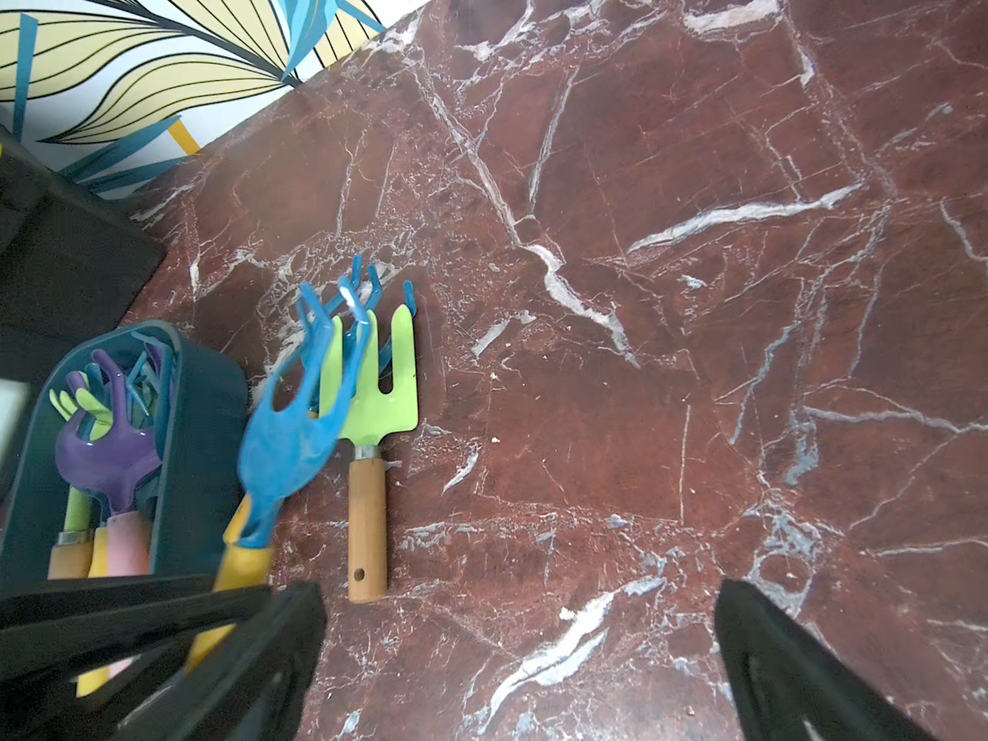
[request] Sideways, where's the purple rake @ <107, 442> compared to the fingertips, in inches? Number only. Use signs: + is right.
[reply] -11.6
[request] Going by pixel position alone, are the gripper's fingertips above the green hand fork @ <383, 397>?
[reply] no
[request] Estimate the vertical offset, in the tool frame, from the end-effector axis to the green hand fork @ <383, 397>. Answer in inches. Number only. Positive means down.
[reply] 2.5
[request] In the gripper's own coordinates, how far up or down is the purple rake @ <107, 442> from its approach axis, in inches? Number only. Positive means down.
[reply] 3.6
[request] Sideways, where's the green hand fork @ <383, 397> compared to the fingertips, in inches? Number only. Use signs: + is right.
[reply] -3.8
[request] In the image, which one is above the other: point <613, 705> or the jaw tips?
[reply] the jaw tips
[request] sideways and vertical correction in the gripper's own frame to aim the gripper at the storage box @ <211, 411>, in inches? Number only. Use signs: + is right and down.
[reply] [-8.9, 3.1]
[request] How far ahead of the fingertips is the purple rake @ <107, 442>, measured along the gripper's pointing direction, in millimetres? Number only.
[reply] 178
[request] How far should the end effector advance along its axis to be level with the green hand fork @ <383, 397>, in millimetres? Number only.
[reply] 192
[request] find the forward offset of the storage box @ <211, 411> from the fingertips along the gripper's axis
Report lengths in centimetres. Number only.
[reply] 19.6
